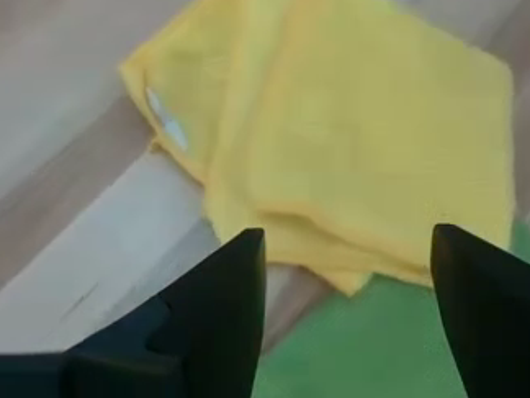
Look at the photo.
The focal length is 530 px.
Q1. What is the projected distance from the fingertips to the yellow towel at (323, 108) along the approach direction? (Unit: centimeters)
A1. 17.7 cm

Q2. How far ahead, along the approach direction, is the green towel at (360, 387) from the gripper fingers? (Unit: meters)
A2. 0.104 m

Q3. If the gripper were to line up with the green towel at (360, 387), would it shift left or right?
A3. Right

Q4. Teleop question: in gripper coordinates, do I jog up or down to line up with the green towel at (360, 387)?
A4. Down

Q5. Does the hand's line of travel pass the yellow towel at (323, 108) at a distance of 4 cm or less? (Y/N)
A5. Y

